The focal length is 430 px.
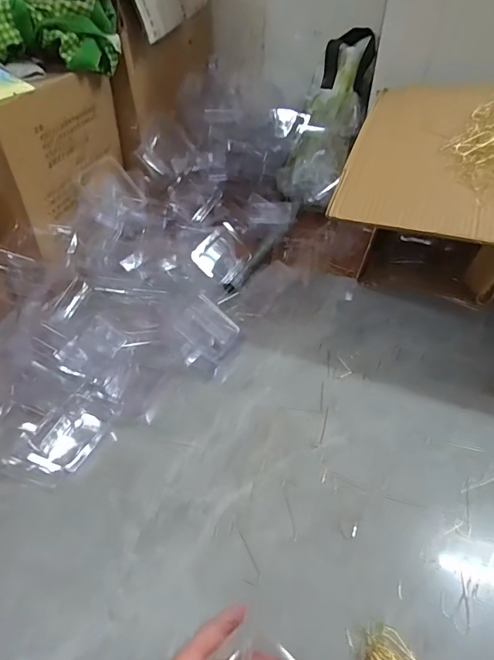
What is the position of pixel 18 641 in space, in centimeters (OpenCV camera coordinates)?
(-18.2, 24.7, 34.1)

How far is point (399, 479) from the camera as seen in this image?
442 millimetres

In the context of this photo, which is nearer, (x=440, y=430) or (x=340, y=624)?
(x=340, y=624)

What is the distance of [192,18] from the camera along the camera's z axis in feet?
2.632

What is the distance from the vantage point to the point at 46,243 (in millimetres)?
581

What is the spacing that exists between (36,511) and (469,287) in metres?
0.665

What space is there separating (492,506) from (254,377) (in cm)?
28.5

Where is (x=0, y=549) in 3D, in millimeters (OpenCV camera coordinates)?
(-228, 203, 398)

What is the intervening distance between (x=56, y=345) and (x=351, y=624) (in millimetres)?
421

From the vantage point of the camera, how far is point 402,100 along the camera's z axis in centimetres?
66.8

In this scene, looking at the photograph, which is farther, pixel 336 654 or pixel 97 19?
pixel 97 19

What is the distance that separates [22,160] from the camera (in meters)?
0.532

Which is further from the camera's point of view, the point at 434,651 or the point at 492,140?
the point at 492,140

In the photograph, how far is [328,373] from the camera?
1.809ft

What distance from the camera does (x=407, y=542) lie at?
0.398 m

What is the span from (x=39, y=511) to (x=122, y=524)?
0.088m

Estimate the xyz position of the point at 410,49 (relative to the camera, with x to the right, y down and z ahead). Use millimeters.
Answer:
(282, -485, 743)

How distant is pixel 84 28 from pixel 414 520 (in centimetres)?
73.5

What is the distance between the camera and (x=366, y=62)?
814mm

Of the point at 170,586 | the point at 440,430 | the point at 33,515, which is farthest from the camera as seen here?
the point at 440,430

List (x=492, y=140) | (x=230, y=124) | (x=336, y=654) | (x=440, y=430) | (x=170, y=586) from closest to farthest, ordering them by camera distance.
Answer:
(x=336, y=654)
(x=170, y=586)
(x=440, y=430)
(x=492, y=140)
(x=230, y=124)

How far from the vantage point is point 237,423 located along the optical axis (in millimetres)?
492

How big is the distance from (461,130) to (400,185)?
155 mm
